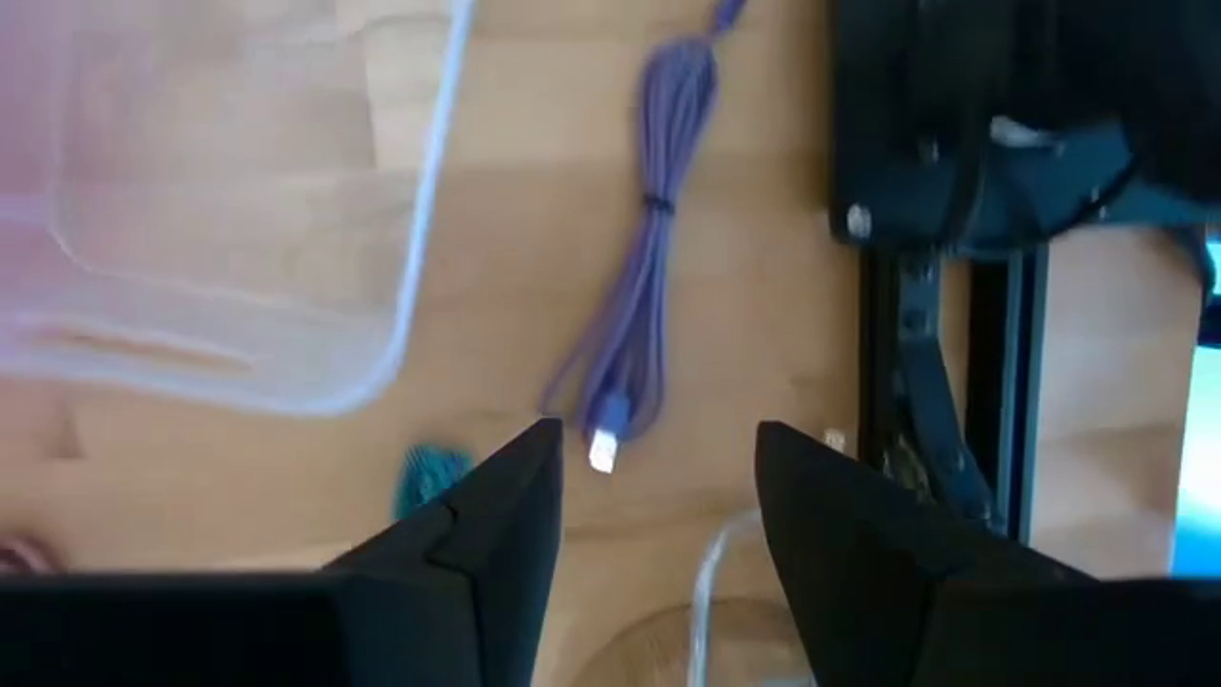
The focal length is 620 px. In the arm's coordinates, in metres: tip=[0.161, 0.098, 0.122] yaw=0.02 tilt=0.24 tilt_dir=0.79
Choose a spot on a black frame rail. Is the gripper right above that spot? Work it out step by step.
Black frame rail: at (937, 382)
Where the gripper would land: (574, 318)
Gap right in the picture ≈ 0.142 m
Gap up in the picture ≈ -0.025 m
Picture right, in the arm's axes = (cos(yaw), sin(yaw)) = (cos(0.02), sin(0.02)) = (1.000, 0.020)
Picture up, in the arm's axes = (-sin(yaw), cos(yaw)) = (-0.020, 1.000)
Move = gap right · picture right + gap up · picture up = 0.142 · (1.000, 0.020) + (-0.025) · (-0.020, 1.000) = (0.142, -0.022) m
Target = tip + move = (0.161, 0.098) + (0.142, -0.022) = (0.303, 0.076) m
Length of the move = √(0.142² + (-0.022)²) = 0.144 m
Lined up (within 0.02 m)? 0.144 ≥ 0.02, so no
